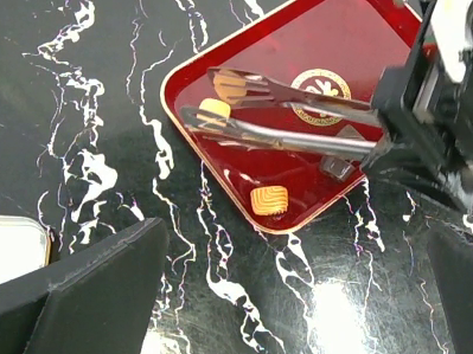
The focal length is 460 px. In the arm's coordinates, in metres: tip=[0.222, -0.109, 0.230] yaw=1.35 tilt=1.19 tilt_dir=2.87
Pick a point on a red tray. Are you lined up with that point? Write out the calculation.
Red tray: at (330, 40)
Going straight down, the gripper lands at: (265, 288)
Offset right in the image ≈ 0.051 m
Offset up in the image ≈ 0.224 m
Image right, in the arm's axes = (cos(yaw), sin(yaw)) = (cos(1.35), sin(1.35)) = (0.219, 0.976)
Image up, in the arm's axes = (-sin(yaw), cos(yaw)) = (-0.976, 0.219)
Move = offset right × image right + offset up × image up = 0.051 × (0.219, 0.976) + 0.224 × (-0.976, 0.219) = (-0.207, 0.099) m
Target = tip + move = (0.222, -0.109) + (-0.207, 0.099) = (0.015, -0.010) m
Length of the move = √((-0.207)² + 0.099²) = 0.229 m
Lined up (within 0.02 m)? 0.229 ≥ 0.02, so no
